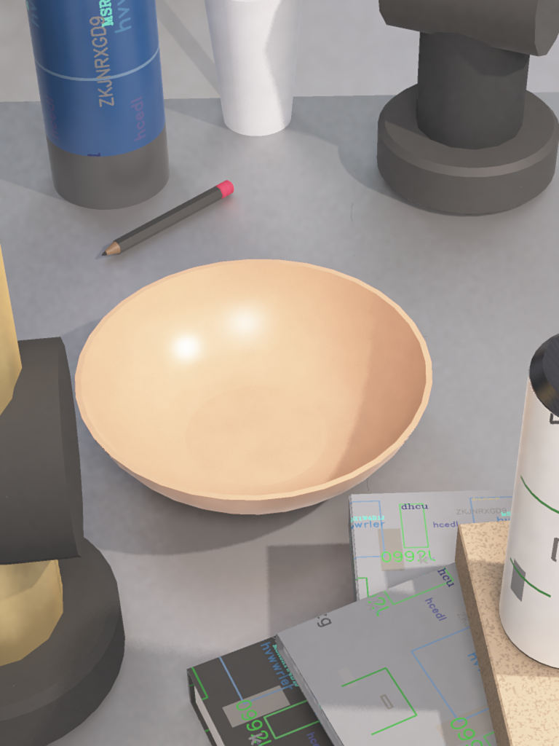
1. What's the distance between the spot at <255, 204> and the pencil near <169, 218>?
2.3 in.
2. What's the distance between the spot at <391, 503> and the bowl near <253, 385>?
5.9 in.
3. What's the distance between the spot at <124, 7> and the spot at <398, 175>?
7.9 in.
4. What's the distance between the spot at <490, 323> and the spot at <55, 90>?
11.5 in.
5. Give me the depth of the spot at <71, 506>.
22.2 in.
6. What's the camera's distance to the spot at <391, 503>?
26.6 in.
